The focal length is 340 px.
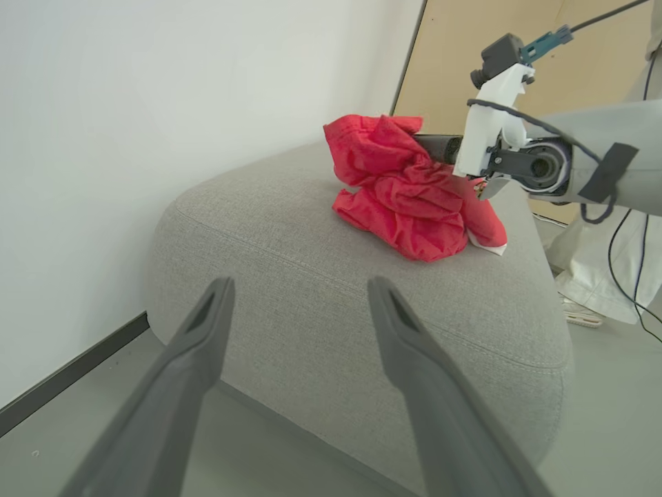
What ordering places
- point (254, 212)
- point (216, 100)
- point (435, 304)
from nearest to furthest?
point (435, 304)
point (254, 212)
point (216, 100)

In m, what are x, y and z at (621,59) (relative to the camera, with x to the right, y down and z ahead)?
(1.231, -0.799, 1.389)

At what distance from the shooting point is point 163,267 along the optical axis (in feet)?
1.38

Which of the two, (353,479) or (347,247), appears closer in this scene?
(347,247)

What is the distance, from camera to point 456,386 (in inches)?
2.73

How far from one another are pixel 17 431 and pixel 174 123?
0.49m

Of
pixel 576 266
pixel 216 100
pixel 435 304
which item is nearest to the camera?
pixel 435 304

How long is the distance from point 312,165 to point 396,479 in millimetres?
451

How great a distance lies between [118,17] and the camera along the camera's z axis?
1.118 feet

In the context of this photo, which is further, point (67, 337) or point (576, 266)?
point (576, 266)

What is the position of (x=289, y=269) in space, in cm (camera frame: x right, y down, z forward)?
(-4.6, 2.3, 37.0)

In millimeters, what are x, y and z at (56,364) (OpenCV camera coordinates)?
(-415, 177, 473)

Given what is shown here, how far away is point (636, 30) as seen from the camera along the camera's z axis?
133.1cm

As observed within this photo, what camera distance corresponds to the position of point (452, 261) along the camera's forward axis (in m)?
0.39

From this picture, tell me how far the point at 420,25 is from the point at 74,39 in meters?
1.57

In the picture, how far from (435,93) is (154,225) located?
140.3 centimetres

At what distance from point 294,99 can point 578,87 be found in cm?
143.5

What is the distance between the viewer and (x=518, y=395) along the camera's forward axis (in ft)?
1.06

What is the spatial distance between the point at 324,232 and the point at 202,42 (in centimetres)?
34.0

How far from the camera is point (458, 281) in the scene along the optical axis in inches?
14.43

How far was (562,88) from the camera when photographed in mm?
1514

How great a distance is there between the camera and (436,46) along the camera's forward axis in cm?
150.6

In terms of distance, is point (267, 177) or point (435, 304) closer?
point (435, 304)
